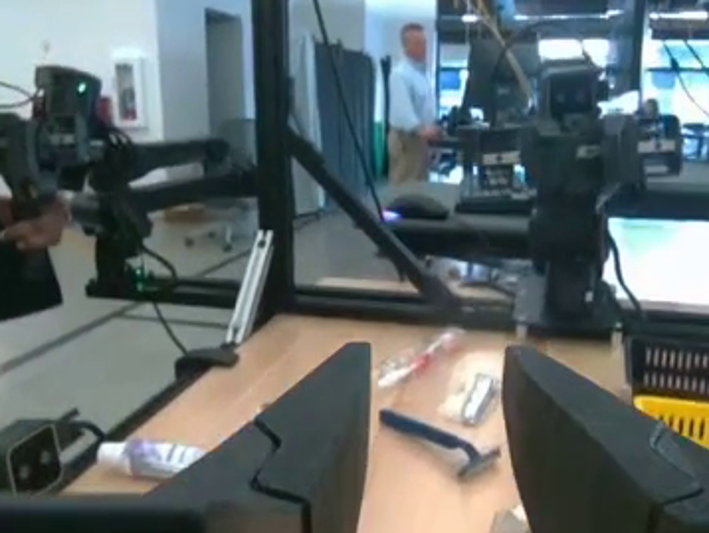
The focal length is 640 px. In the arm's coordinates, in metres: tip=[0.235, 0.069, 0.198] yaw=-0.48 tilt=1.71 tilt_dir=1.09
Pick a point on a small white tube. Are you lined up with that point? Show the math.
Small white tube: pixel (149, 460)
Where the gripper would land if lowered straight down: below the image
Offset right in the image ≈ -0.180 m
Offset up in the image ≈ 0.311 m
Image right, in the arm's axes = (cos(yaw), sin(yaw)) = (cos(-0.48), sin(-0.48)) = (0.887, -0.462)
Image up, in the arm's axes = (-sin(yaw), cos(yaw)) = (0.462, 0.887)
Move = offset right × image right + offset up × image up = -0.180 × (0.887, -0.462) + 0.311 × (0.462, 0.887) = (-0.016, 0.359) m
Goal = tip + move = (0.235, 0.069) + (-0.016, 0.359) = (0.219, 0.428) m
Distance to move = √((-0.016)² + 0.359²) = 0.359 m
Lined up (within 0.02 m)? 0.359 ≥ 0.02, so no
